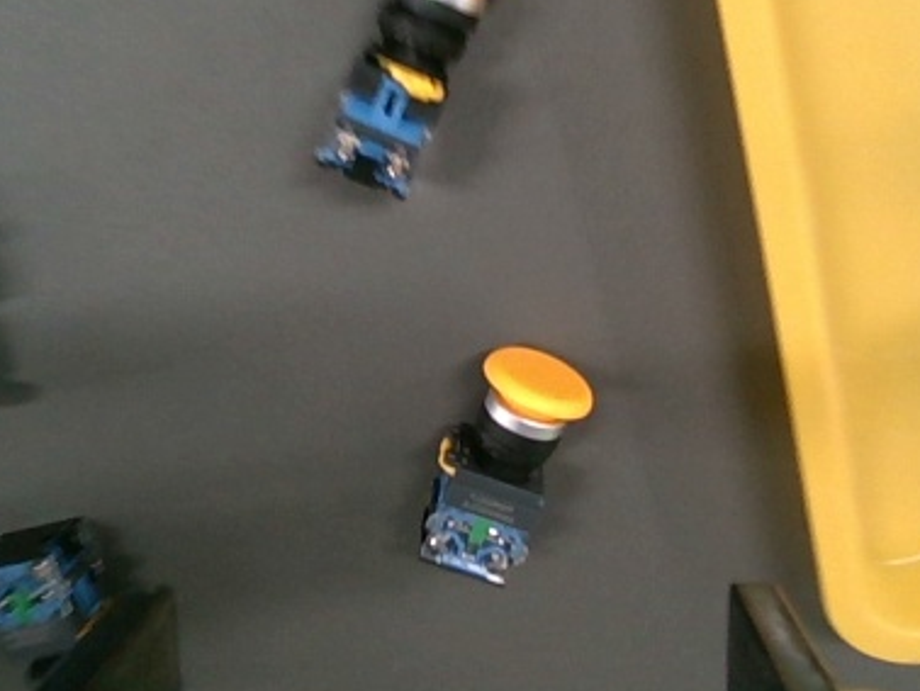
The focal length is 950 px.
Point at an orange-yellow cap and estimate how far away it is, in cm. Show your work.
Location: (534, 385)
Edge pixels: (486, 360), (590, 412)
Apparent size = √((590 − 486)² + (412 − 360)²) = 116 px
Physical size ≈ 3.9 cm
Distance from the camera = focal length × physical size ÷ apparent size = 950 × 3.9 ÷ 116 = 31.9 cm
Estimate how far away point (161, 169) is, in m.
0.319
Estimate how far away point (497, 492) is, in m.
0.323
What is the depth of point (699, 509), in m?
0.361
